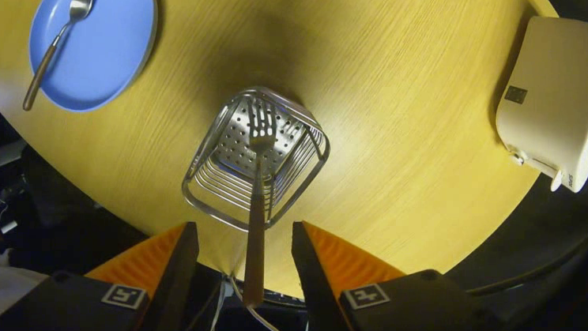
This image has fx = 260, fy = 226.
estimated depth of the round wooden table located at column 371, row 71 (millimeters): 232
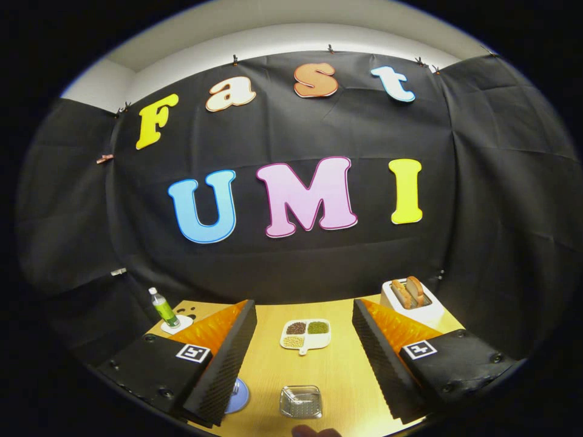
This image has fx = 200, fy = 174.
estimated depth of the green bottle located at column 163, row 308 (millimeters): 560
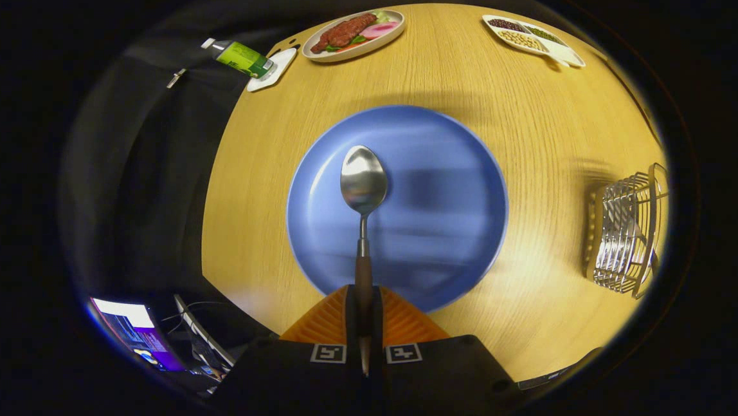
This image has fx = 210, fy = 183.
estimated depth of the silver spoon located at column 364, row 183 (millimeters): 185
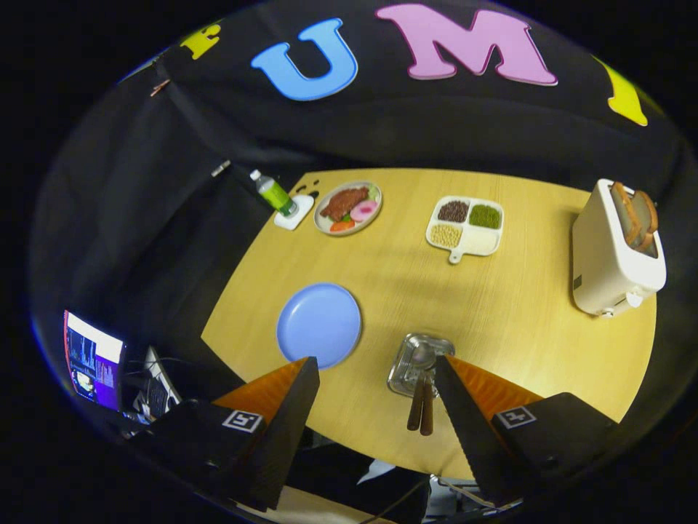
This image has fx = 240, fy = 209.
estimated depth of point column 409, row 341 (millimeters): 316
